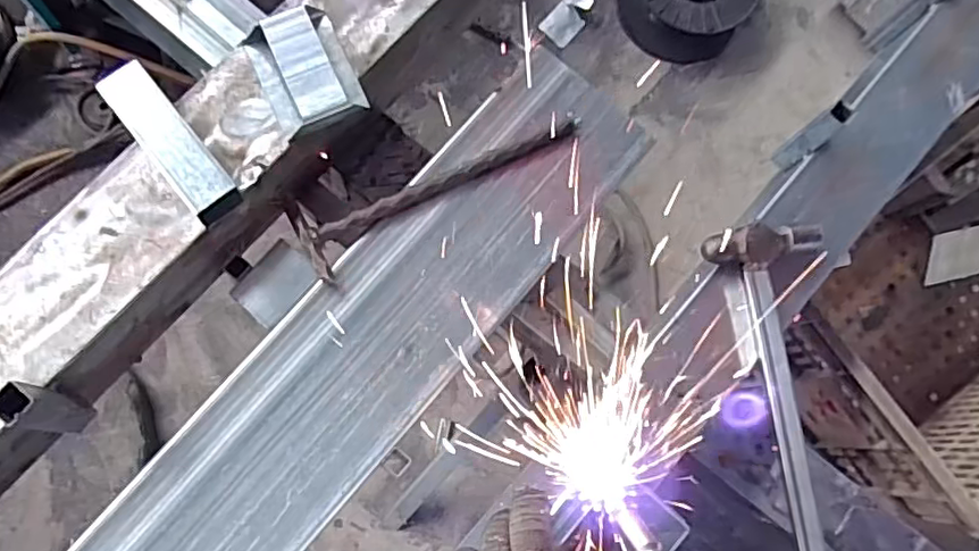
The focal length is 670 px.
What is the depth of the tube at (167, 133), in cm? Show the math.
Edges: (112, 71), (226, 213)
Physical span: about 14.6 cm
Span in pixels = sqrt((226 - 112)^2 + (213 - 71)^2) = 182 px
Distance from the camera = focal length * physical span / span in pixels = 670 * 14.6 / 182 = 53.7 cm
